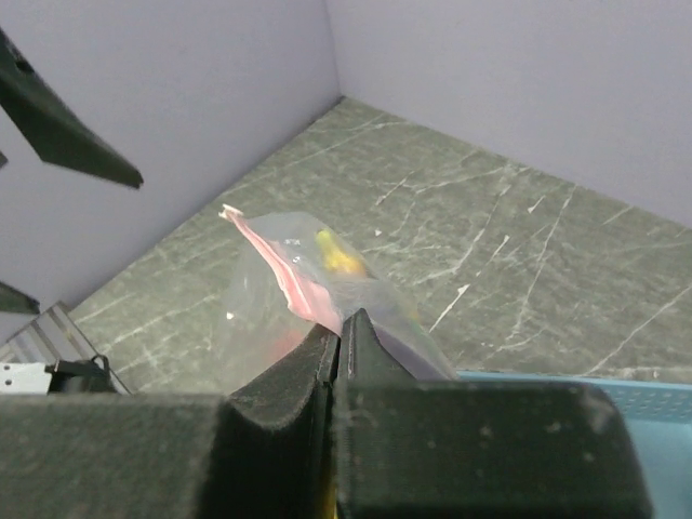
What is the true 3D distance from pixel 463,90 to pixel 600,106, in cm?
23.9 cm
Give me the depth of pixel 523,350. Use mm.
608 mm
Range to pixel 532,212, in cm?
74.9 cm
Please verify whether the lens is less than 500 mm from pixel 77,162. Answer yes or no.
yes
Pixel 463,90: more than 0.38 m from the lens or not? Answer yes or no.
yes
